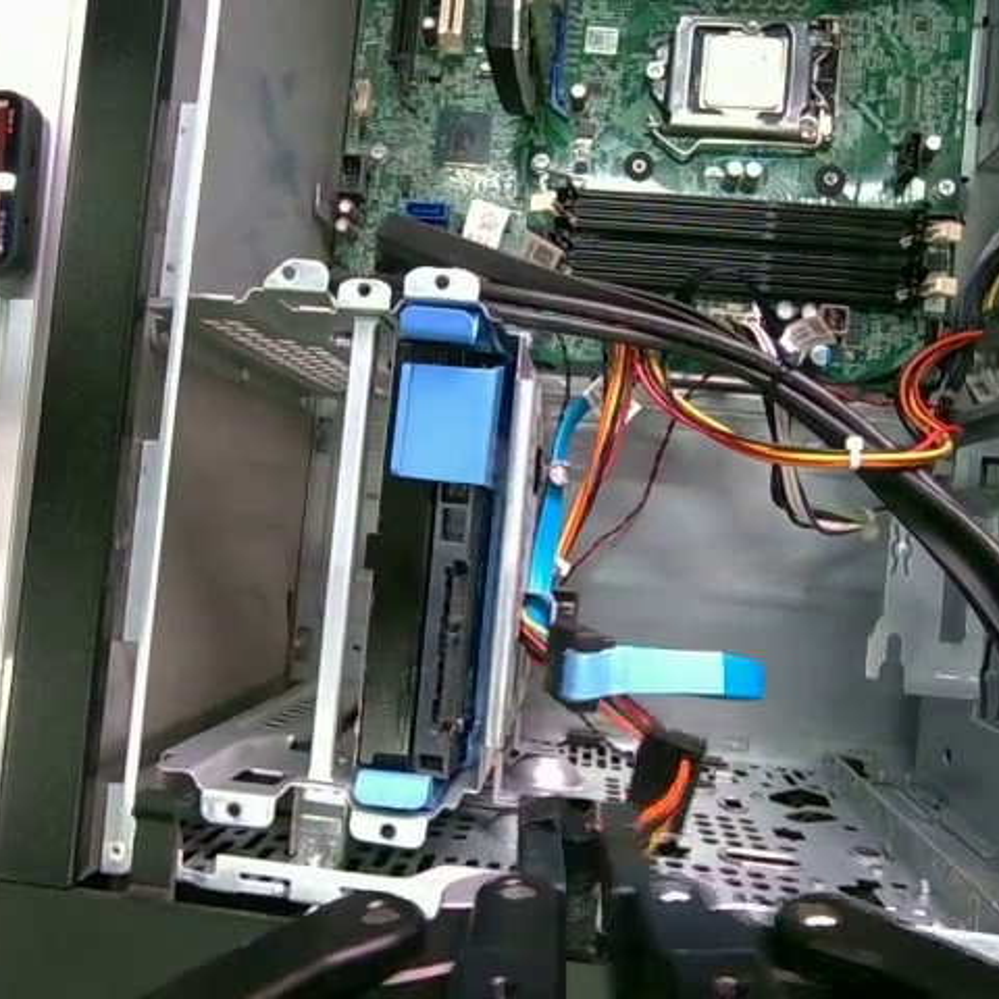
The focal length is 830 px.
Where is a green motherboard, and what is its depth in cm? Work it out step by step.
Location: (433, 134)
Edges: (348, 136), (964, 136)
Apparent size = 964 - 348 = 616 px
Physical size ≈ 24.4 cm
Distance from the camera = focal length * physical size / apparent size = 830 * 24.4 / 616 = 32.9 cm
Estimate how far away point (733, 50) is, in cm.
32.0
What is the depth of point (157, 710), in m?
0.22
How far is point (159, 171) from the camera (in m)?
0.18
